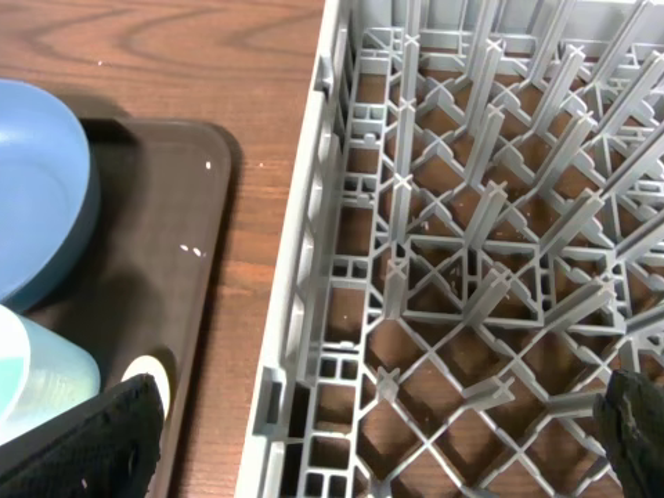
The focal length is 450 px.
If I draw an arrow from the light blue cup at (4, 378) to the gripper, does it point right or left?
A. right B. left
A
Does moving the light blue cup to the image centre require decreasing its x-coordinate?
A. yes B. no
B
